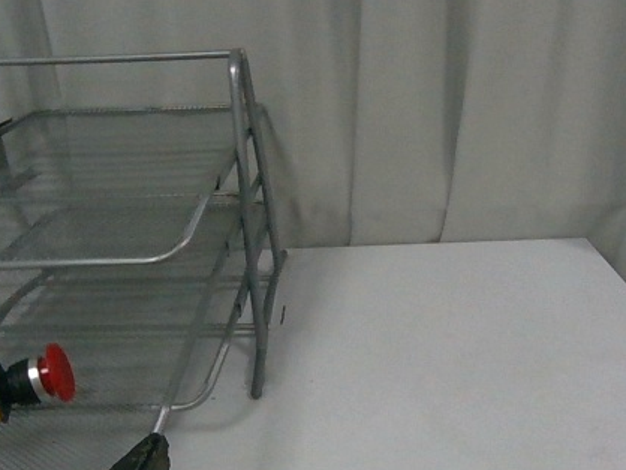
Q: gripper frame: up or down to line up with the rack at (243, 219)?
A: down
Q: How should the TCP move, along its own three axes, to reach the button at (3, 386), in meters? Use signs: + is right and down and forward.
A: -0.208, 0.149, 0.202
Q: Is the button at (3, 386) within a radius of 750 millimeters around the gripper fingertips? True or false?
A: True
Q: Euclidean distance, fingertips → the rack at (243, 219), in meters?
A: 0.422
